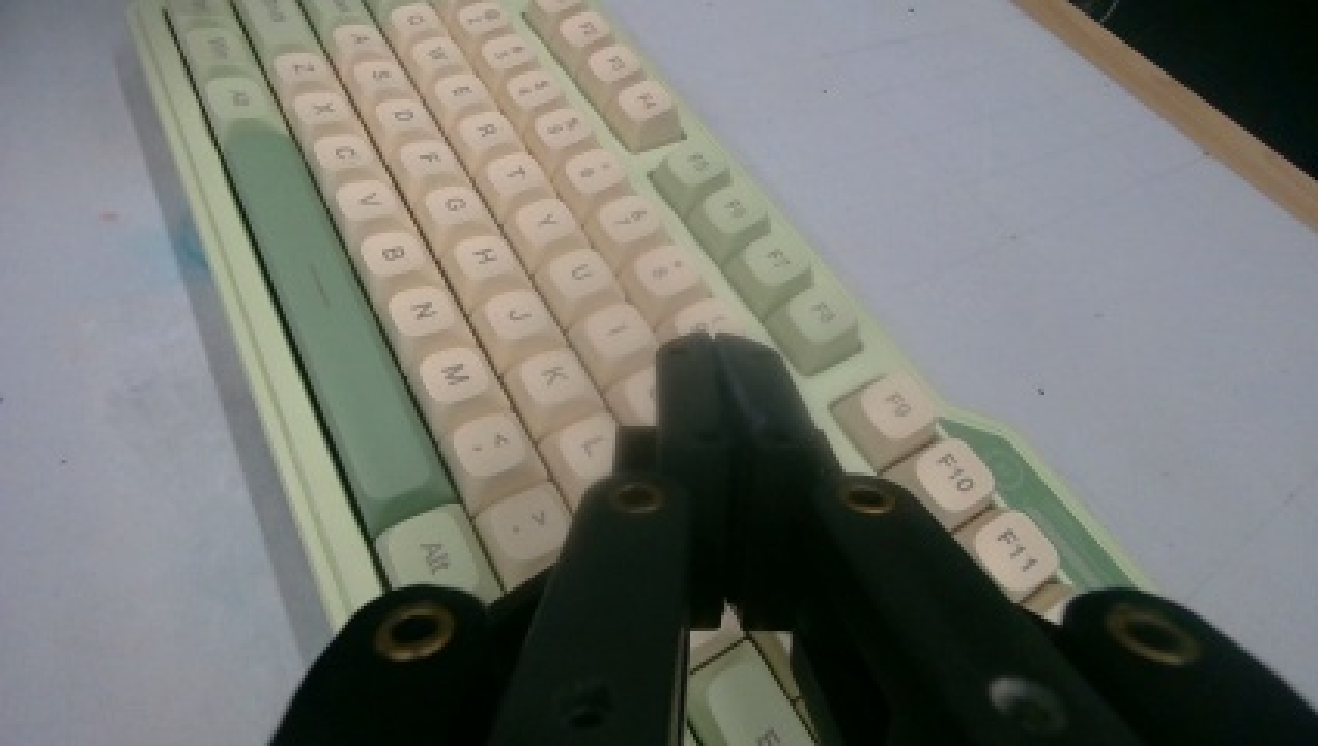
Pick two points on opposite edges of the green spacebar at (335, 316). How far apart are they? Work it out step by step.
Physical span ≈ 1.6 cm
Opposite edges: (294, 335), (365, 303)
Span in the image = √((365 − 294)² + (335 − 303)²) = 78 px
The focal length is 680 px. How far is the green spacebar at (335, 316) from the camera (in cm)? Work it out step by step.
Distance = focal length × physical span ÷ span in the image = 680 × 1.6 ÷ 78 = 13.9 cm
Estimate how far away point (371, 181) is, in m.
0.172
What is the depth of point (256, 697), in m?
0.131
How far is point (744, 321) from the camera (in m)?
0.166
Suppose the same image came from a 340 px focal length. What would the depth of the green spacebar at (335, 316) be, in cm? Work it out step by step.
Distance = focal length × physical span ÷ span in the image = 340 × 1.6 ÷ 78 = 7.0 cm
